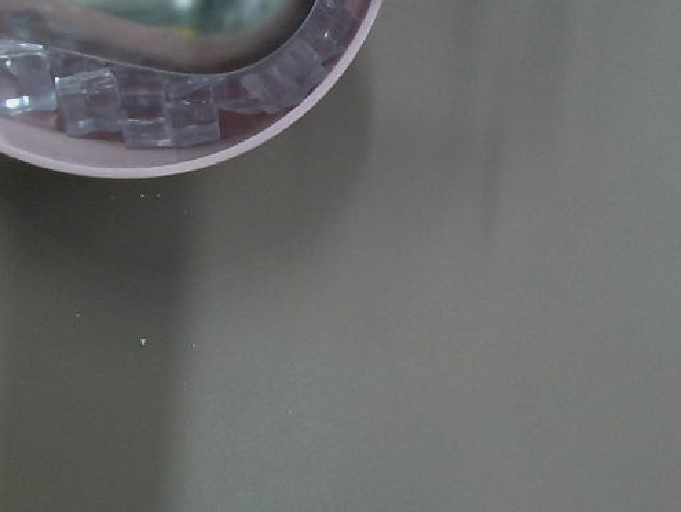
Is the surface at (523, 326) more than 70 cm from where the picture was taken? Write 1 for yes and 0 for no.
0

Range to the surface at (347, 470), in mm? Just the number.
343

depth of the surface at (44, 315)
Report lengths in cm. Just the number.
33.0

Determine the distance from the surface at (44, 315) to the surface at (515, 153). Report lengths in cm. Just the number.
25.7

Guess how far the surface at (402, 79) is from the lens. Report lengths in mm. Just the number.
329

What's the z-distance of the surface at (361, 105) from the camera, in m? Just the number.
0.329

